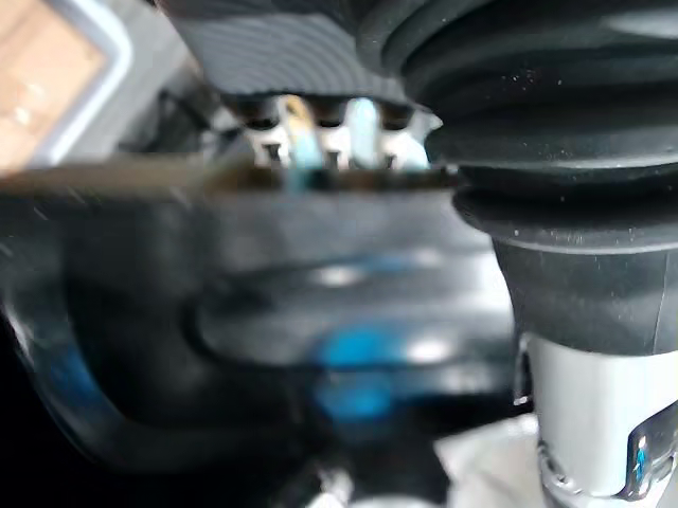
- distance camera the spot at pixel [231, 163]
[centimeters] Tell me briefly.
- The camera is separated from the spot at pixel [231, 163] by 11.4 centimeters.
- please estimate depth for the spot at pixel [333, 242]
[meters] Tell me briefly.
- Along the camera's viewing axis, the spot at pixel [333, 242] is 0.121 meters out.
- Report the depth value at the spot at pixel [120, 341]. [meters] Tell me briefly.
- From where the picture was taken, the spot at pixel [120, 341] is about 0.135 meters away.
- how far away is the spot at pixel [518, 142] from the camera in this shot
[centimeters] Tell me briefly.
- The spot at pixel [518, 142] is at a depth of 5.1 centimeters.
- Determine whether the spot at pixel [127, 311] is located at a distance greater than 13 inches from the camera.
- Nope
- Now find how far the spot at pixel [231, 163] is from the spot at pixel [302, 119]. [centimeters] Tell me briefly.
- The distance from the spot at pixel [302, 119] to the spot at pixel [231, 163] is 3.4 centimeters.
